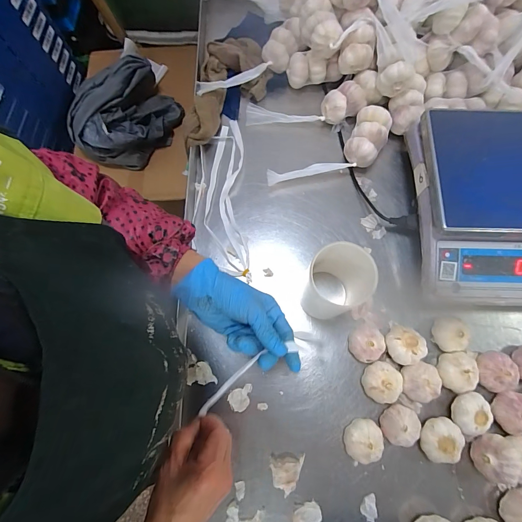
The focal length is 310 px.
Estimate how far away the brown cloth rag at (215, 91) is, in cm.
60.4
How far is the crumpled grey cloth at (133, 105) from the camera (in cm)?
85.4
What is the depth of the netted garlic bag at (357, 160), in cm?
56.6
